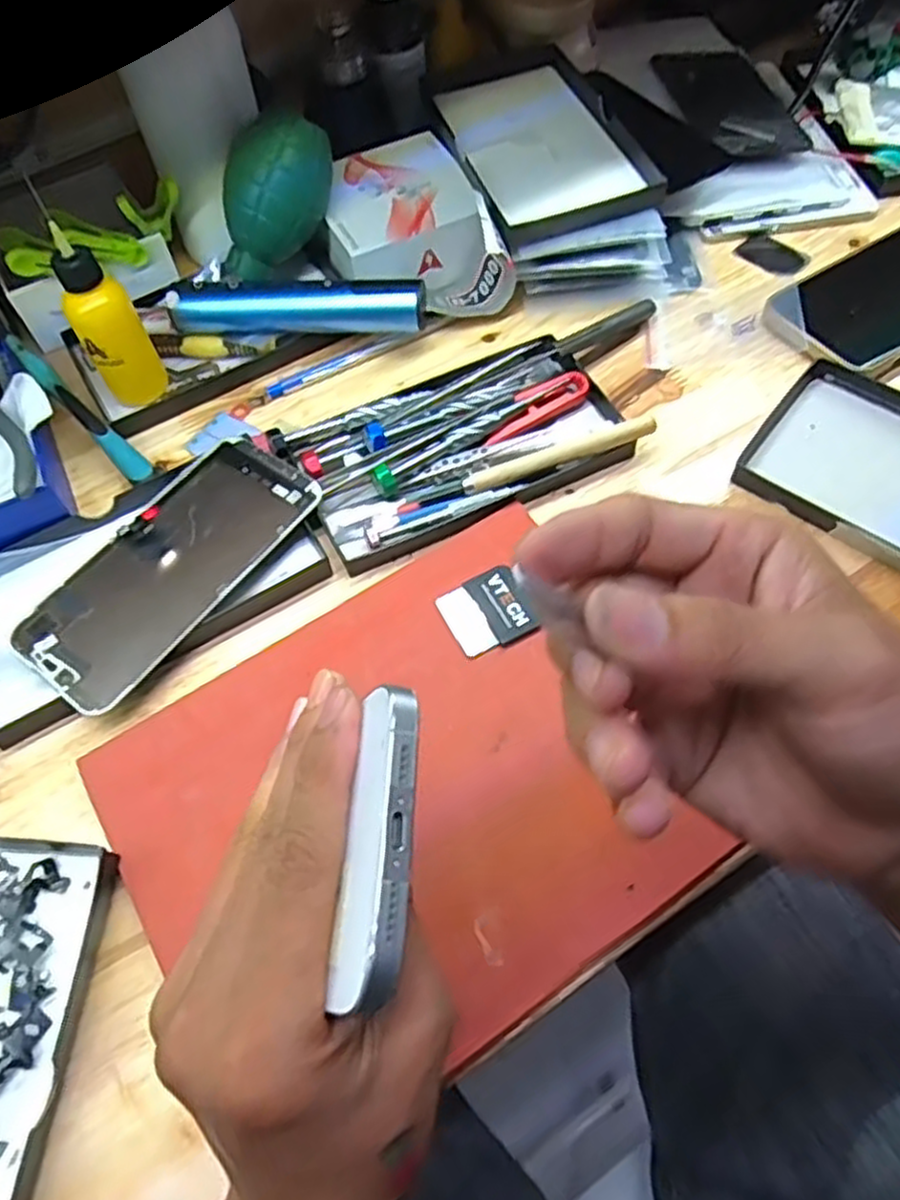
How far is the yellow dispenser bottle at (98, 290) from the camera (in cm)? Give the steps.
Edges: (24, 175), (142, 408)
Actual size ~ 14.4 cm
Size in the image = sqrt((142 - 24)**2 + (408 - 175)**2) = 261 px
Focal length ~ 760 px
Distance from the camera = focal length * actual size / size in the image = 760 * 14.4 / 261 = 41.9 cm
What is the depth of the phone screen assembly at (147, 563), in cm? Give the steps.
Edges: (49, 685), (281, 459)
Actual size ~ 16.4 cm
Size in the image = sqrt((281 - 49)**2 + (685 - 459)**2) = 324 px
Distance from the camera = focal length * actual size / size in the image = 760 * 16.4 / 324 = 38.5 cm
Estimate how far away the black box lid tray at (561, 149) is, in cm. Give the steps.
Edges: (501, 58), (593, 224)
Actual size ~ 12.7 cm
Size in the image = sqrt((593 - 501)**2 + (224 - 58)**2) = 190 px
Distance from the camera = focal length * actual size / size in the image = 760 * 12.7 / 190 = 50.8 cm
